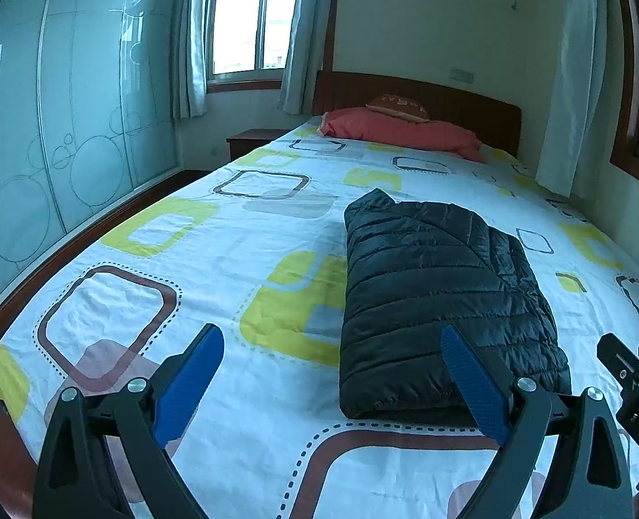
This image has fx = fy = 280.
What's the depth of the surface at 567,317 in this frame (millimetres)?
Maybe 335 mm.
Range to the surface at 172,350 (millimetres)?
Approximately 294 mm.
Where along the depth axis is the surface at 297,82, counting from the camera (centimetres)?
I'd estimate 160.7 cm.
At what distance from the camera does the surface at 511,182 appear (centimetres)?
95.6 cm from the camera.
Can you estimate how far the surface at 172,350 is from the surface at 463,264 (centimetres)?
Approximately 35.7 cm.
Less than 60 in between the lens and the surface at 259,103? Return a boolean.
False
